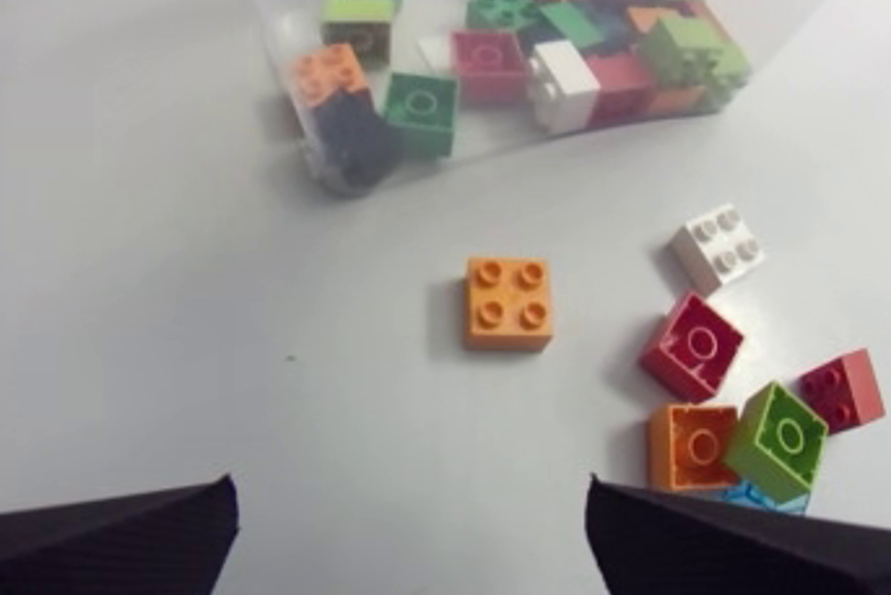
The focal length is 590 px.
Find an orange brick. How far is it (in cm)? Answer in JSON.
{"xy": [507, 302], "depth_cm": 21.7}
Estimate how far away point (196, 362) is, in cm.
22.8
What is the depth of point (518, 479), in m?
0.216
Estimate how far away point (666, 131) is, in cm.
26.8
